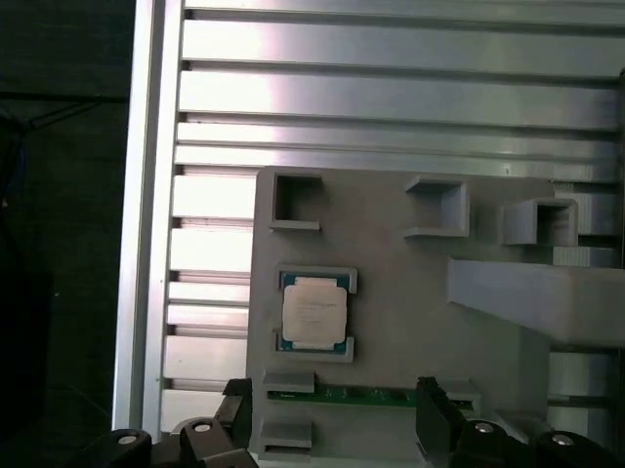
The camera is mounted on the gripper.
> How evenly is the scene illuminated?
The lighting is uneven, with strong glare on the metal at the left and a very dark area along the left edge.
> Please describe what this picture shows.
A grey fixture holding a computer processor and a thin green circuit board rests on a ridged metal surface, with black gripper fingers visible at the bottom edge.
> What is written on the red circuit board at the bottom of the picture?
The circuit board is green, not red.
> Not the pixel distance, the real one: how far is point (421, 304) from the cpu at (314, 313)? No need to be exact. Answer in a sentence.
The real-world distance between point (421, 304) and the cpu at (314, 313) is approximately 78 mm.
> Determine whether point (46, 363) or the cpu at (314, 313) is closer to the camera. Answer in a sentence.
Of the two, point (46, 363) and the cpu at (314, 313), the one nearest the camera is the cpu at (314, 313).
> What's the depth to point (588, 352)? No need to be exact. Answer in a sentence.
The distance from the camera to point (588, 352) is 284 mm.
